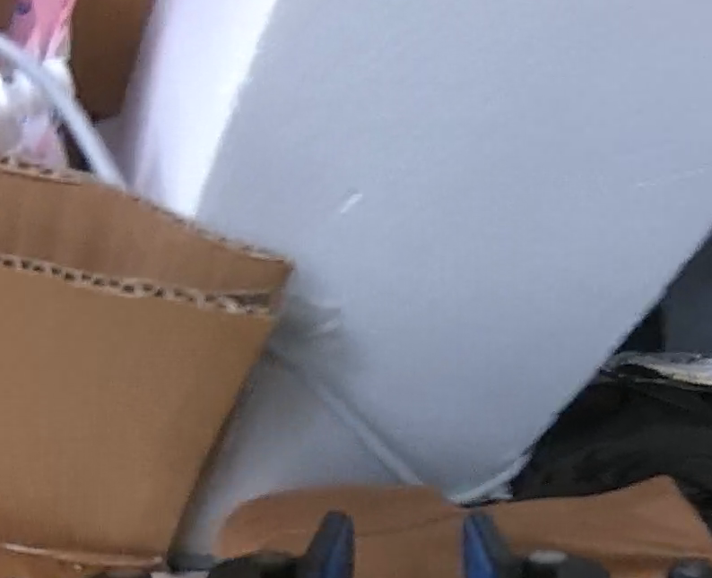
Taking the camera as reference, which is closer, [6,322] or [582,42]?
[6,322]

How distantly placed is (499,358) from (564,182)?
0.329ft

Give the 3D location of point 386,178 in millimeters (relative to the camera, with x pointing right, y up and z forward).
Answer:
(11, 41, 243)

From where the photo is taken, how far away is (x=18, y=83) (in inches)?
9.05

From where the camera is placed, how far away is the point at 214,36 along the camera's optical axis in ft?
0.778

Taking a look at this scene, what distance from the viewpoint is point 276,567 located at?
0.096 metres

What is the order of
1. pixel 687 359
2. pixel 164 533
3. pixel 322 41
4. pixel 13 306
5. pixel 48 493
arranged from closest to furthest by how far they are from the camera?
1. pixel 13 306
2. pixel 322 41
3. pixel 48 493
4. pixel 164 533
5. pixel 687 359

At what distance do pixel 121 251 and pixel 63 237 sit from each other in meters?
0.022

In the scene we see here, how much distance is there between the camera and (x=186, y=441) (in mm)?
249

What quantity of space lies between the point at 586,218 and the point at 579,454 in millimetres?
163

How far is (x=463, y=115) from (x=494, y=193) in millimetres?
38

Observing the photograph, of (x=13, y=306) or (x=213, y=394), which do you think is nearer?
(x=13, y=306)

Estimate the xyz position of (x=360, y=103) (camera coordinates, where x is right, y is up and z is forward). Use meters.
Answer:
(0.001, 0.064, 0.220)

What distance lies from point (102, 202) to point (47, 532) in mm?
181

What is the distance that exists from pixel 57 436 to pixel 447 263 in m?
0.175

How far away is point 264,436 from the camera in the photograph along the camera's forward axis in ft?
1.024

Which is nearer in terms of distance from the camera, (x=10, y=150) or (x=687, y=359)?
(x=10, y=150)

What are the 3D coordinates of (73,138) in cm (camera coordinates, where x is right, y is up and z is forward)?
(-11.5, 6.3, 24.6)

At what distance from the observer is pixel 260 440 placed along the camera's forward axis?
31.4 cm

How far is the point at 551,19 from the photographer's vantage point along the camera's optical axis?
0.212m

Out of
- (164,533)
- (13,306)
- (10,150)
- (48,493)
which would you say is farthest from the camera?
(164,533)

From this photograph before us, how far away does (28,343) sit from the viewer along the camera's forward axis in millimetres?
191

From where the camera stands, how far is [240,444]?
1.015 ft
